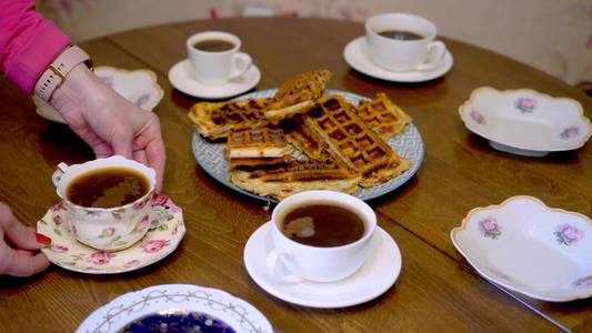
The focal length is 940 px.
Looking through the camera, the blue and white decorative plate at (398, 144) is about 43.1 in away.
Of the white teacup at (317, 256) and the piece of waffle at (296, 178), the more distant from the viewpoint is the piece of waffle.
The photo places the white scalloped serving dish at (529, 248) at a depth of 37.3 in.
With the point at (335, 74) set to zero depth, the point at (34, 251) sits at -15.6 in.
